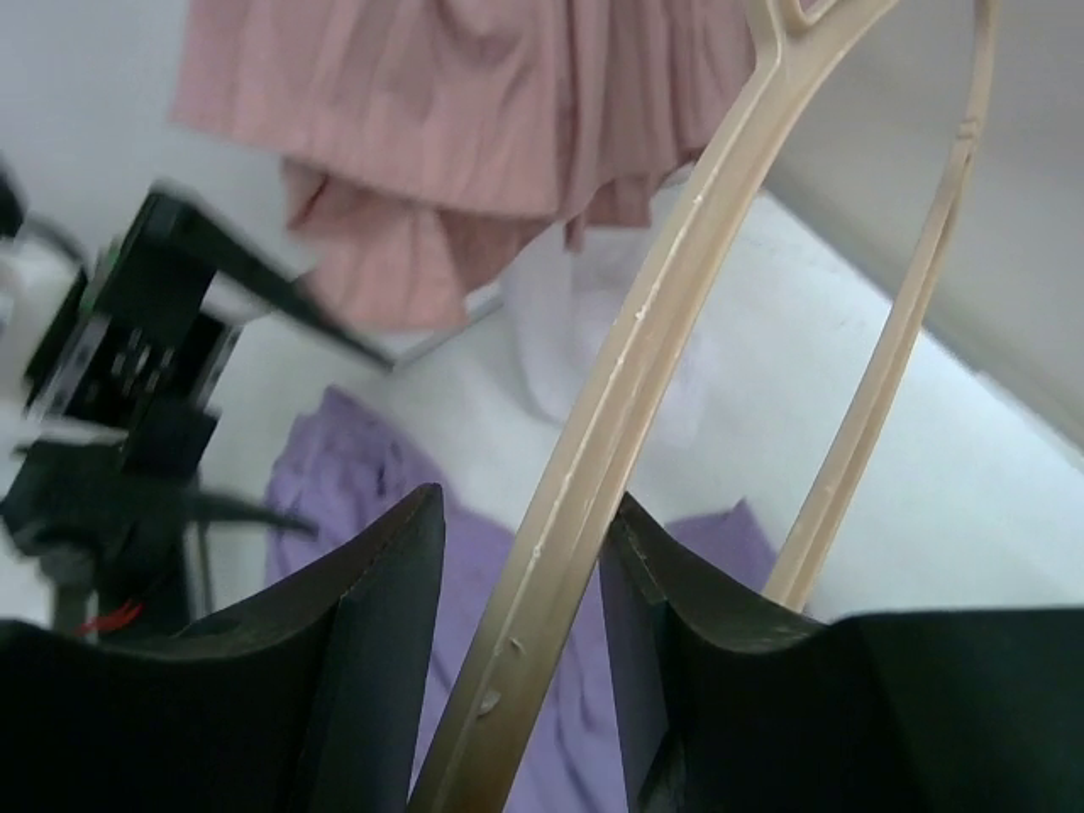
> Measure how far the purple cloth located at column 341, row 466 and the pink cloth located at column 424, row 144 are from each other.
31.1cm
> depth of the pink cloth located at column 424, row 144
33.3cm
